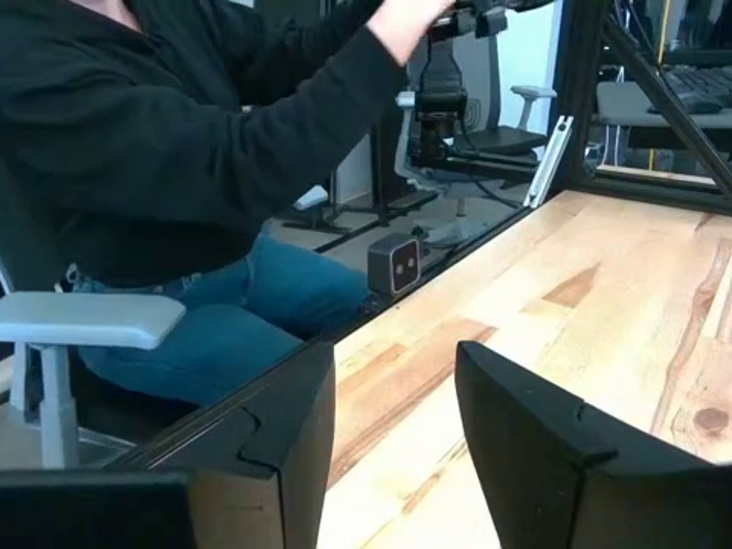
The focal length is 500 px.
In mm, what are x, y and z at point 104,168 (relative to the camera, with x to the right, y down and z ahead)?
(-239, -97, 445)

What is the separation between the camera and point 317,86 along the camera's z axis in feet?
1.490

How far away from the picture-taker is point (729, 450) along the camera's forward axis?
0.297m

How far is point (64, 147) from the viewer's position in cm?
43.8

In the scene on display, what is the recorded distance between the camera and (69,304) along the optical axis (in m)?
0.464

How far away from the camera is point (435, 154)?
0.908m

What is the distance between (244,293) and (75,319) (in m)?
0.276

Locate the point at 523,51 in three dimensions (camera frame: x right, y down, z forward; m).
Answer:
(0.776, -1.102, 2.461)

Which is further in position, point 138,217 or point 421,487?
point 138,217

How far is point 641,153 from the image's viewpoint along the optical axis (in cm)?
109.3

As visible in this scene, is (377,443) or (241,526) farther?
(377,443)

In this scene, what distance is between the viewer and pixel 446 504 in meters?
0.269

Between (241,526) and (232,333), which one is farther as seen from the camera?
(232,333)

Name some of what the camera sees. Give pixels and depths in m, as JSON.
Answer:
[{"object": "chair", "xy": [89, 322], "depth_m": 0.433}]

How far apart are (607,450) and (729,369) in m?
0.390

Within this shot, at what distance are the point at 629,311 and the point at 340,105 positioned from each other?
317 millimetres

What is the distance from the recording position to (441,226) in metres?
2.417

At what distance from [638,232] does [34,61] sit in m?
0.663
